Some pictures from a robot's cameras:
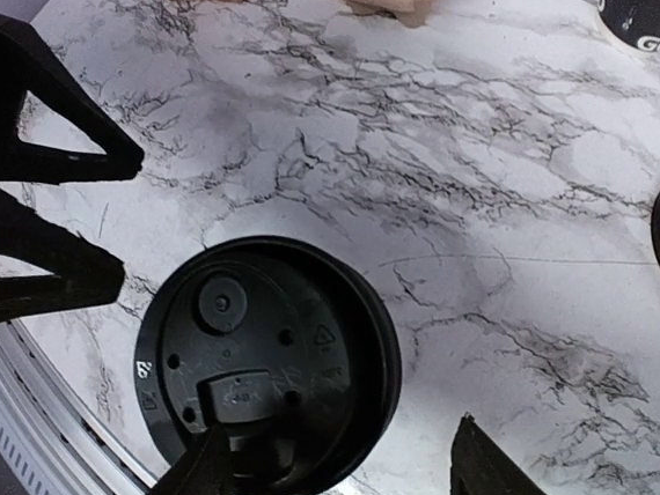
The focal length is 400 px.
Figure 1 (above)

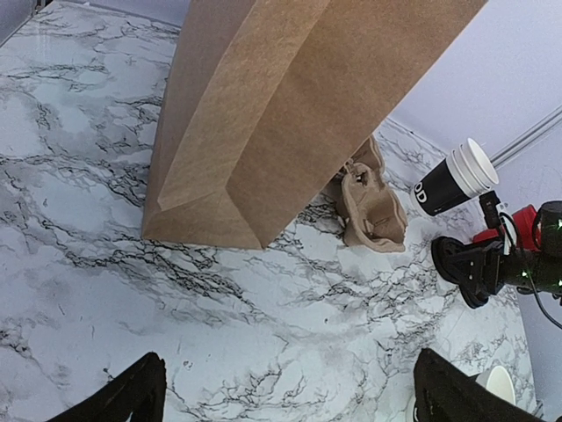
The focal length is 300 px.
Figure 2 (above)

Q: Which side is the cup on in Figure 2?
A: Right.
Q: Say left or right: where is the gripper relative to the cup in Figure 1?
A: Left.
